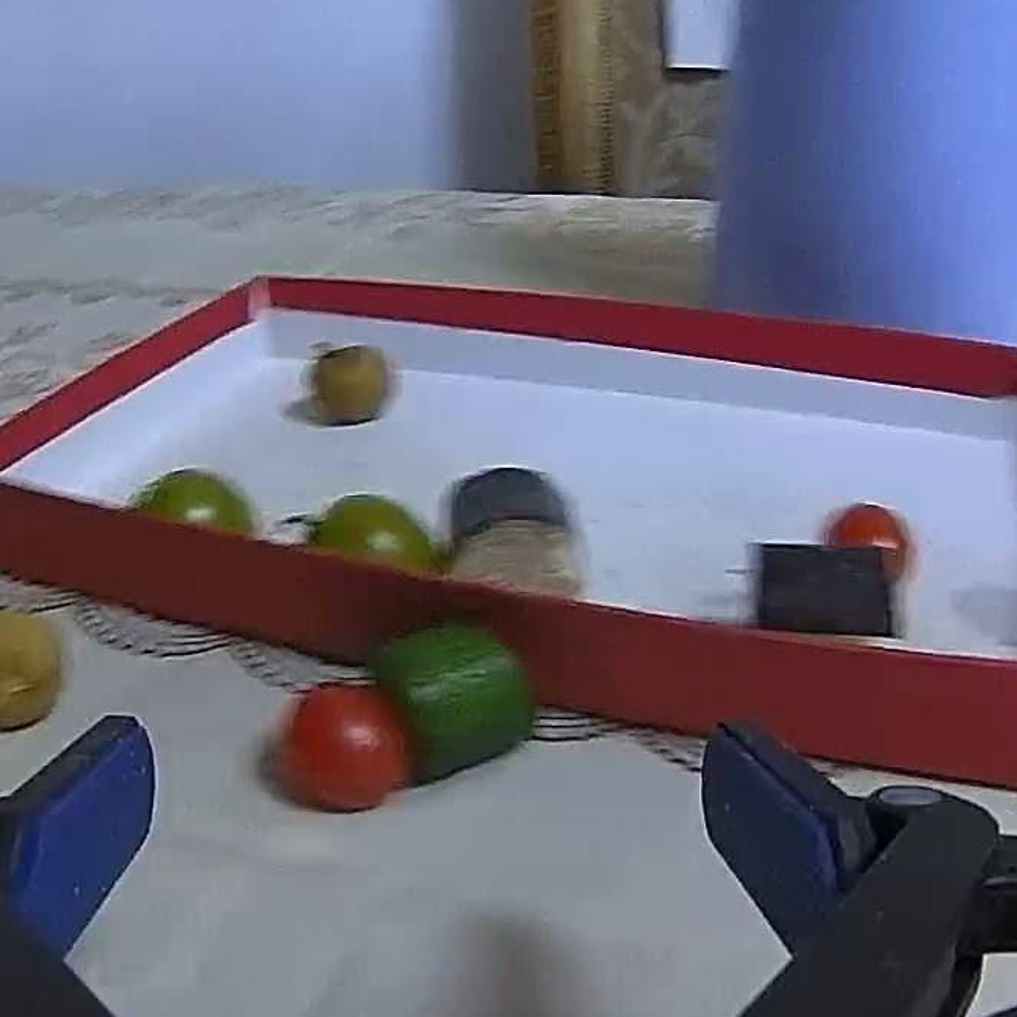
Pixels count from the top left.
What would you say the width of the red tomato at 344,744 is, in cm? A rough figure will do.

3

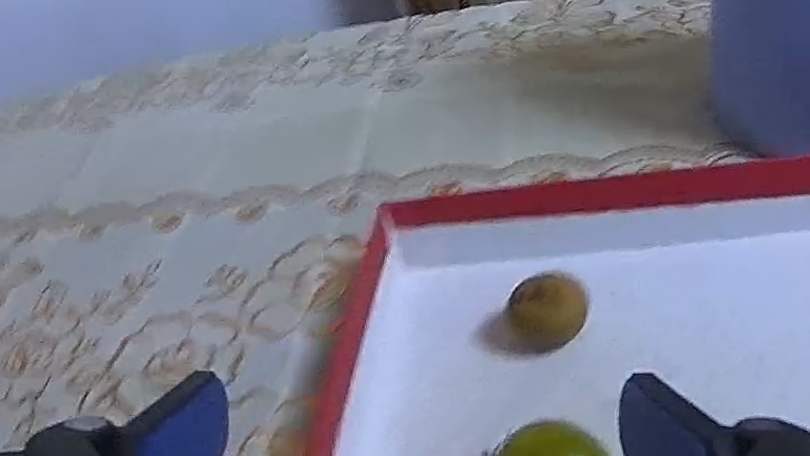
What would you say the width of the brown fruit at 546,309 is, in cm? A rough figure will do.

3

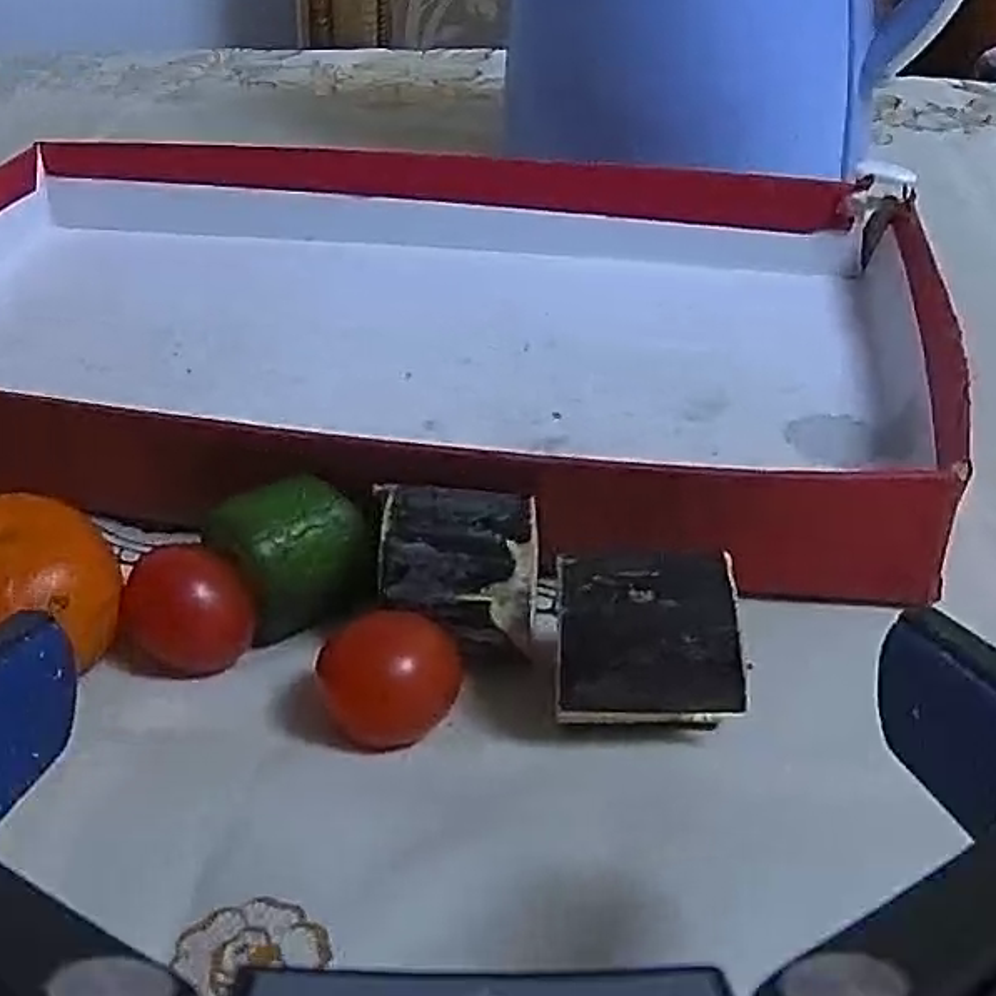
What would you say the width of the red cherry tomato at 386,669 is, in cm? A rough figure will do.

3

